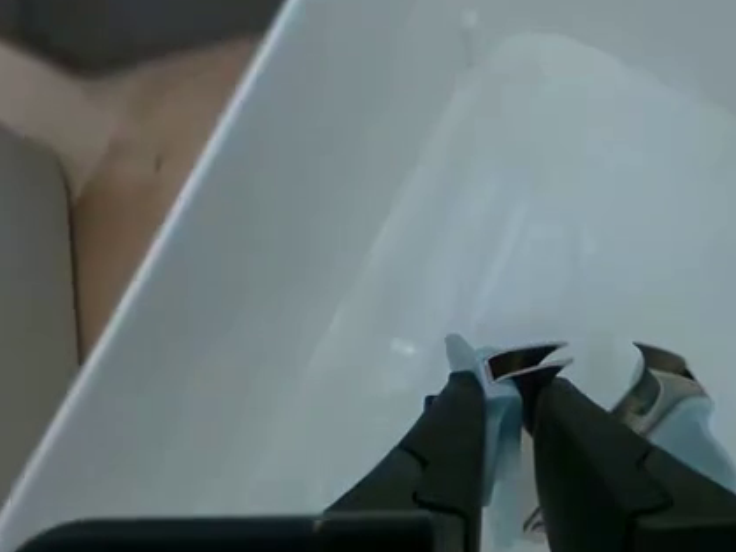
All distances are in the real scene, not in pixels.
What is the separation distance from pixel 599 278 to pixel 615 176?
28mm

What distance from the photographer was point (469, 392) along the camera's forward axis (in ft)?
0.309

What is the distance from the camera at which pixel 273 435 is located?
15.2cm

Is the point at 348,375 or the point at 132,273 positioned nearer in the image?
the point at 348,375

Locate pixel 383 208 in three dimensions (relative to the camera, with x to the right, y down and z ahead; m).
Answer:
(0.005, -0.018, 0.151)

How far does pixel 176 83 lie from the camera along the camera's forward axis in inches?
7.07

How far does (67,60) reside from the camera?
6.84 inches

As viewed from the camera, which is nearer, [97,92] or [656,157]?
[656,157]

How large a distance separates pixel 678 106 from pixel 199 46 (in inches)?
5.40

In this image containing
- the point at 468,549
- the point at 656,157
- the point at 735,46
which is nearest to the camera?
the point at 468,549

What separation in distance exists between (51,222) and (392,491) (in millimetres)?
145

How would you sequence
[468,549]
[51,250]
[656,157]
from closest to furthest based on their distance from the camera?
[468,549] < [656,157] < [51,250]

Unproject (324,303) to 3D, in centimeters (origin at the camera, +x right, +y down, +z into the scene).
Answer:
(-1.1, 0.7, 14.6)

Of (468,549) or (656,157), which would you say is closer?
(468,549)

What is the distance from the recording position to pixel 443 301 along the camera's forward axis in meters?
0.149

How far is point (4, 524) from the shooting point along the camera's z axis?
0.261 ft

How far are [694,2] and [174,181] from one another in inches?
5.65

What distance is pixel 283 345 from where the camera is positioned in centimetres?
13.7

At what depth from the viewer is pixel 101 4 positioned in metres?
0.151

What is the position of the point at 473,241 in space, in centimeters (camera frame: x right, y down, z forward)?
(2.8, -0.9, 15.0)

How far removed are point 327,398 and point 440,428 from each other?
0.076 meters

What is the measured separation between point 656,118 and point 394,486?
5.03 inches

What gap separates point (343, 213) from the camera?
0.132 metres
